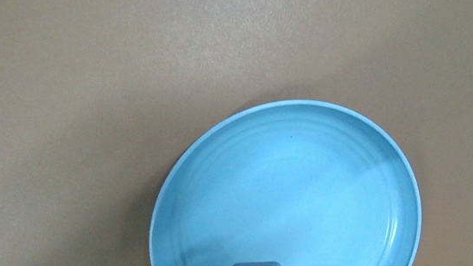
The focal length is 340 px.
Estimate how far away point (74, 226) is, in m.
0.228
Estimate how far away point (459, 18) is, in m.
0.250
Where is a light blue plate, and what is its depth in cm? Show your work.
Pixel: (299, 184)
Edges: (157, 199), (420, 225)
Apparent span = sqrt((420 - 157)^2 + (225 - 199)^2) = 264 px
Actual span ≈ 19.1 cm
Distance from the camera = focal length * actual span / apparent span = 340 * 19.1 / 264 = 24.6 cm
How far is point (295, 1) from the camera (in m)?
0.223
